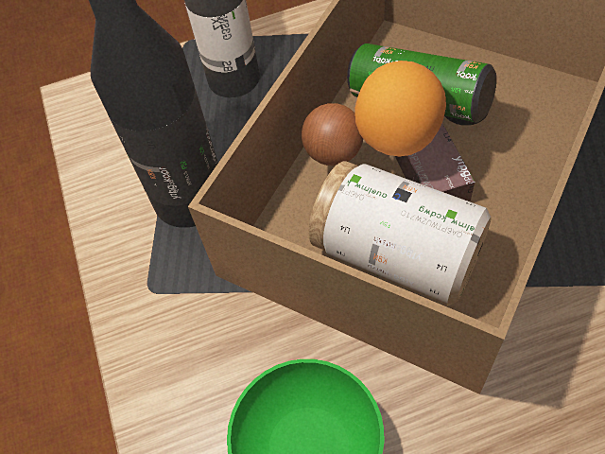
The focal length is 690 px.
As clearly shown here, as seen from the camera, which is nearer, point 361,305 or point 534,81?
point 361,305

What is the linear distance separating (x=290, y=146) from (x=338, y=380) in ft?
0.81

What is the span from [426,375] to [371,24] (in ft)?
1.31

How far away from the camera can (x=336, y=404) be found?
22.33 inches

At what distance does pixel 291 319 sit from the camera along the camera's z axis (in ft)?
2.04

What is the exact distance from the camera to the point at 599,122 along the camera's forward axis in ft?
2.33

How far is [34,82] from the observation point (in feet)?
6.03

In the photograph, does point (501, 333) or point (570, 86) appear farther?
point (570, 86)

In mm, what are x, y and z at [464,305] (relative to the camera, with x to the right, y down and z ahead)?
(144, 70, 612)

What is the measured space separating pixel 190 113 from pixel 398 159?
0.23m

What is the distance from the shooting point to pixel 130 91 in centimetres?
52.0

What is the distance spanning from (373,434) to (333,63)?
1.225 ft

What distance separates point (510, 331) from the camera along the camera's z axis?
0.60 m

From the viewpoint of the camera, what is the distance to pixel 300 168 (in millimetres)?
705

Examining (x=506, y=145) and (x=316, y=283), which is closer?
(x=316, y=283)

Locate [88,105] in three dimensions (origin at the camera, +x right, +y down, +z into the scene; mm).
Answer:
(-243, -138, 780)

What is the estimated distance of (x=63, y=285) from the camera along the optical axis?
150.5 cm
